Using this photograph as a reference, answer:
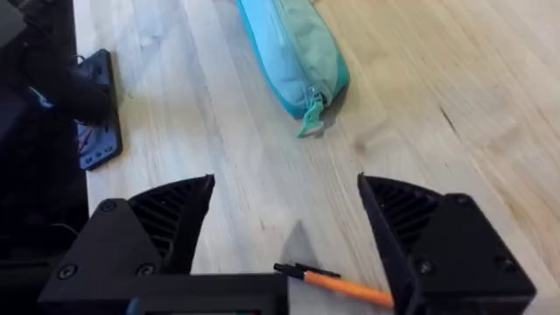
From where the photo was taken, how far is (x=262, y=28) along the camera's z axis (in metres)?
0.336

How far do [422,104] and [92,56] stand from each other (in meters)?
0.511

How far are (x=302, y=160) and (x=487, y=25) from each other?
22.6 cm

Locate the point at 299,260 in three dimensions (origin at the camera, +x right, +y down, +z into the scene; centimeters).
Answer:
(1.5, 10.6, 31.4)

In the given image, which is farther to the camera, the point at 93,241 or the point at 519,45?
the point at 519,45

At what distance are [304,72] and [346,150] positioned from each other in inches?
3.68

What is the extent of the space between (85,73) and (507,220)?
59.3cm

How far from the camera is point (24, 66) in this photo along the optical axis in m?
0.369

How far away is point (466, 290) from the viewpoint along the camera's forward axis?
9.8 cm

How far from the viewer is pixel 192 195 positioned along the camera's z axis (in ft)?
0.532

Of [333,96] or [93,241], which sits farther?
[333,96]

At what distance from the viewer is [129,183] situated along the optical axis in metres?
0.426

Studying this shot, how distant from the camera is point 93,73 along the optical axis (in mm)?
513

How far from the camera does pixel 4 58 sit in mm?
353

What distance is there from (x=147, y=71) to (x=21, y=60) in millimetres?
150

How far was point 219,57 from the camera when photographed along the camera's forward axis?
0.434m

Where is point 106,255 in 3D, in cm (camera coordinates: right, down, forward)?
(-6.3, 3.7, 11.3)

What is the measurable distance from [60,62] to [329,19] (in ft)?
1.119

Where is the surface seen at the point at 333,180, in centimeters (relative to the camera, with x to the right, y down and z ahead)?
(5.1, 2.8, 32.5)

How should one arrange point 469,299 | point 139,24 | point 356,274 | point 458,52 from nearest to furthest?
point 469,299, point 356,274, point 458,52, point 139,24

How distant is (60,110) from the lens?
1.418 feet

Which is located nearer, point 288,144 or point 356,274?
point 356,274

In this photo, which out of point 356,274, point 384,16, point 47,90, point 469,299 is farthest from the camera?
point 47,90
